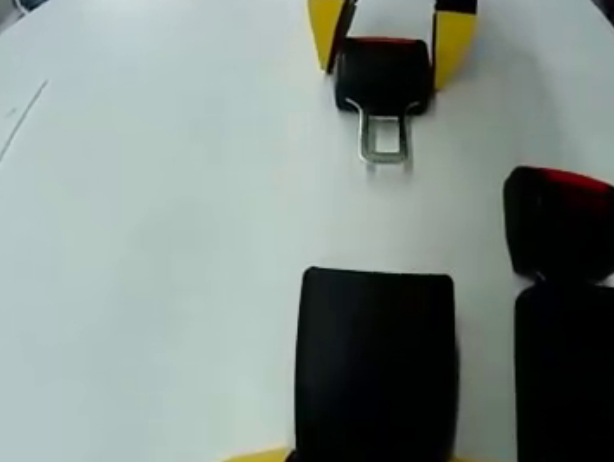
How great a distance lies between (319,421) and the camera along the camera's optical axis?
0.10 meters

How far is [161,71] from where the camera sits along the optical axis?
23.5 cm

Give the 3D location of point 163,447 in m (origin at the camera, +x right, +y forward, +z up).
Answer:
(-0.064, 0.126, -0.087)

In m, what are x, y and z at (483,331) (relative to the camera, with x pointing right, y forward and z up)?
(0.069, 0.129, -0.039)

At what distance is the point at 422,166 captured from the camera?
166 mm

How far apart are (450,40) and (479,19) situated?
9.7 centimetres

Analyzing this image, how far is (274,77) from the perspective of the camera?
20.9 centimetres

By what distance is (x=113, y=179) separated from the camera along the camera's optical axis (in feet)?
0.64

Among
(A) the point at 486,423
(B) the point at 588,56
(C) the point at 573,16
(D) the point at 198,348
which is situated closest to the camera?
(A) the point at 486,423

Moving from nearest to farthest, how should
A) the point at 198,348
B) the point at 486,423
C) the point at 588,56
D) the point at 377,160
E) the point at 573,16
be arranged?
the point at 486,423 → the point at 198,348 → the point at 377,160 → the point at 588,56 → the point at 573,16

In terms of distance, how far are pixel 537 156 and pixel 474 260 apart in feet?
0.25

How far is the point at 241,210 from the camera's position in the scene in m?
0.17

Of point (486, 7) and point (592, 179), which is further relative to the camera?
point (486, 7)

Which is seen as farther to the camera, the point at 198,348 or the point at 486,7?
the point at 486,7

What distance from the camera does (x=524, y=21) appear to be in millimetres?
225

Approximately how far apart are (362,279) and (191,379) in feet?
0.27

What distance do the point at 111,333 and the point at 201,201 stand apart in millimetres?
77

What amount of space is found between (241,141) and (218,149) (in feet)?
0.04

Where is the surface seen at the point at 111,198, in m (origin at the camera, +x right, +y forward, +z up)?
(-0.112, 0.187, 0.022)

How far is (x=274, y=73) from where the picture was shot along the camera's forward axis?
21.1 cm

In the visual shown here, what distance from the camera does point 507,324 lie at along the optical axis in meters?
0.13

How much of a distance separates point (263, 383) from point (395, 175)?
0.11 metres

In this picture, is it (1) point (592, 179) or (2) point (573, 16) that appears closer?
(1) point (592, 179)
